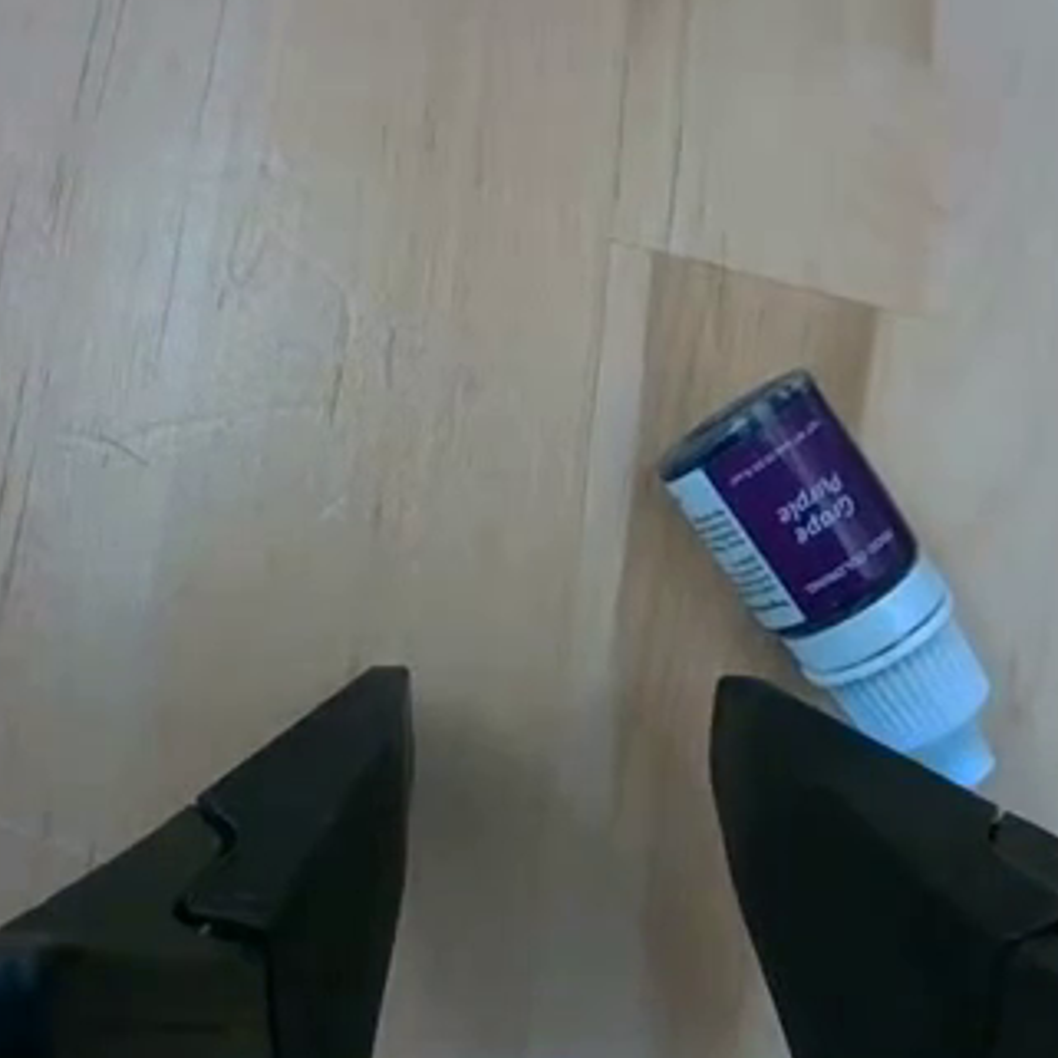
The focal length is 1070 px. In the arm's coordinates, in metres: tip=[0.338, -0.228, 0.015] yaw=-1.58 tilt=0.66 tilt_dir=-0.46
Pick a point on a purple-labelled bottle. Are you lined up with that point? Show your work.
Purple-labelled bottle: pixel (828, 568)
Where the gripper would land if lowered straight down: (559, 732)
Offset right in the picture ≈ 0.022 m
Offset up in the picture ≈ 0.016 m
Picture right, in the arm's axes = (cos(yaw), sin(yaw)) = (cos(-1.58), sin(-1.58)) = (-0.009, -1.000)
Picture up, in the arm's axes = (-sin(yaw), cos(yaw)) = (1.000, -0.009)
Move = offset right × picture right + offset up × picture up = 0.022 × (-0.009, -1.000) + 0.016 × (1.000, -0.009) = (0.016, -0.022) m
Goal = tip + move = (0.338, -0.228) + (0.016, -0.022) = (0.354, -0.250) m
Length of the move = √(0.016² + (-0.022)²) = 0.027 m
Lined up (within 0.02 m)? 0.027 ≥ 0.02, so no
